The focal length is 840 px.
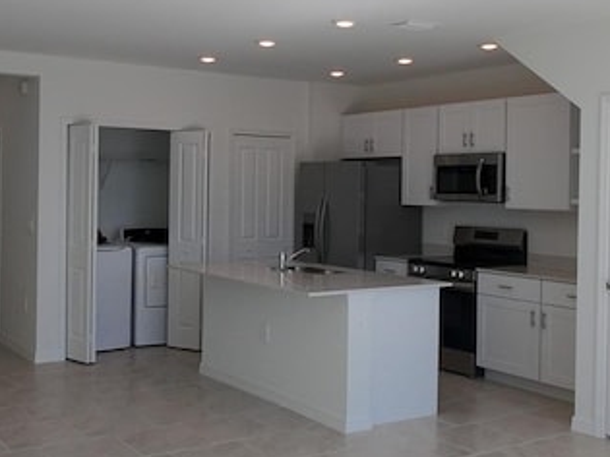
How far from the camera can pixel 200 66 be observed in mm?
6864

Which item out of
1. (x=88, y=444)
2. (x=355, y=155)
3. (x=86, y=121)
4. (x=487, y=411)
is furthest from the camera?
(x=355, y=155)

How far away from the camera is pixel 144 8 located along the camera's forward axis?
461 centimetres

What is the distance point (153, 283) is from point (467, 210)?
273 cm

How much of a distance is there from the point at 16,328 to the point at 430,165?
3.69 meters

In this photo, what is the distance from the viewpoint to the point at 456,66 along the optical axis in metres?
6.77

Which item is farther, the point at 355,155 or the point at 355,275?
the point at 355,155

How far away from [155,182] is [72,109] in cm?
174

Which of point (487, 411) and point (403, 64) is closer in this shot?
point (487, 411)

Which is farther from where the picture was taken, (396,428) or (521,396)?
(521,396)

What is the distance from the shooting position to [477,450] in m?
4.60

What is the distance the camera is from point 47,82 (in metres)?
6.38

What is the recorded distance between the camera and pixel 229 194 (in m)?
7.35

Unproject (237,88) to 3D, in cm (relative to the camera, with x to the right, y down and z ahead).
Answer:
(-60, -124, 738)

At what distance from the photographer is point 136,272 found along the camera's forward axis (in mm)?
7208

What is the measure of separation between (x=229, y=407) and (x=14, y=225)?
286cm

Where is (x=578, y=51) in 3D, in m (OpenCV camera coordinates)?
(1.55, -1.01, 4.88)

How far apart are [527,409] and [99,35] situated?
3.66m

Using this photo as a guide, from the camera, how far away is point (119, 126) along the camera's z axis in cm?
673

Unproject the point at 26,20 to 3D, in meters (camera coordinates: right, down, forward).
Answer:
(-1.67, -1.25, 4.94)

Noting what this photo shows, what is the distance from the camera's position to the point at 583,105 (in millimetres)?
4879

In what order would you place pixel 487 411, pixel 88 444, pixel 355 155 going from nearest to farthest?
pixel 88 444 → pixel 487 411 → pixel 355 155

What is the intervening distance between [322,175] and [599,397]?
10.6ft
